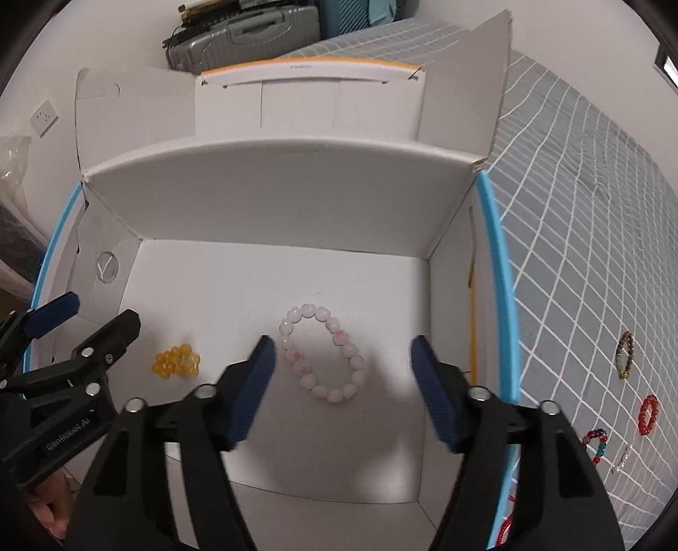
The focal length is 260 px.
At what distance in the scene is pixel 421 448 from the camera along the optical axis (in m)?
0.170

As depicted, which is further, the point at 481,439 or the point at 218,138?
the point at 218,138

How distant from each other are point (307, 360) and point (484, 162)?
189 millimetres

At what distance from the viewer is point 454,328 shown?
15.7 centimetres

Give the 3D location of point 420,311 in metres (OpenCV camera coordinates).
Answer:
(0.064, 0.031, 0.217)

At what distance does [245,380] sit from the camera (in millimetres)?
78

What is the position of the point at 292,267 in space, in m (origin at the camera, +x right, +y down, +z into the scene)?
(-0.049, -0.007, 0.232)

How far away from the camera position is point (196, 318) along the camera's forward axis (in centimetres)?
21.1

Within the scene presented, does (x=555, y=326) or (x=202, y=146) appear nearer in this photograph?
(x=202, y=146)

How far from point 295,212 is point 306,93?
0.753ft

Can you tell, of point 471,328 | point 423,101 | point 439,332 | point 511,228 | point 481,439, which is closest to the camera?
point 481,439

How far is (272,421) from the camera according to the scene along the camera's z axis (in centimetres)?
17.8

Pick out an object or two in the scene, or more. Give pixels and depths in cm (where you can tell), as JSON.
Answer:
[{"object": "box", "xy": [276, 186], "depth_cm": 16.7}, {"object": "brown-green bracelet", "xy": [625, 355]}, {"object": "yellow bracelet", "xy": [176, 360]}, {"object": "pink bracelet", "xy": [323, 358]}, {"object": "grey suitcase", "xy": [241, 36]}, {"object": "grey checked bedspread", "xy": [593, 211]}]

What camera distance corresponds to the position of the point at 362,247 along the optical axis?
0.231m

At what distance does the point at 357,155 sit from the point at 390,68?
0.257 meters

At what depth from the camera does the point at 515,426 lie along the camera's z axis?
0.060 metres

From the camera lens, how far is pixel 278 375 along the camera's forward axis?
0.194 m

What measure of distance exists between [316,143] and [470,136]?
10.6cm
